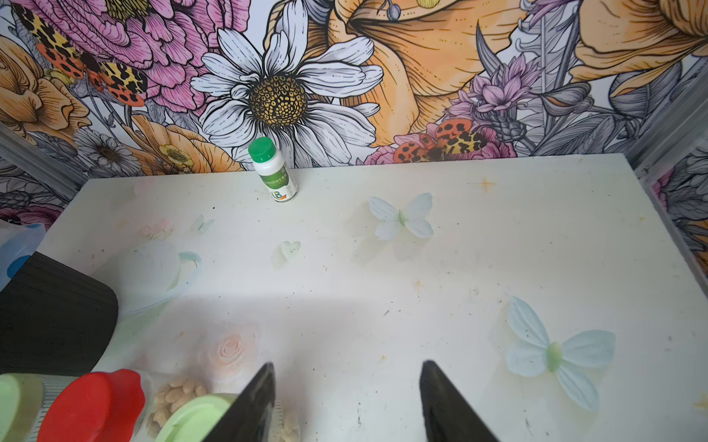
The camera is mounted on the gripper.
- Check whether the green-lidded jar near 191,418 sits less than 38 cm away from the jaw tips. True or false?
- true
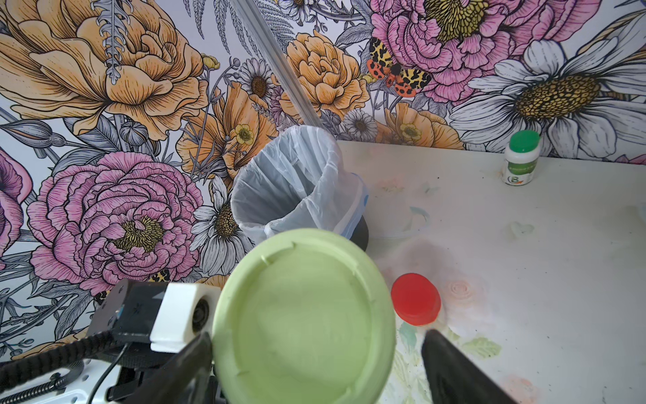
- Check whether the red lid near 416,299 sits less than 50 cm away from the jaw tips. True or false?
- true
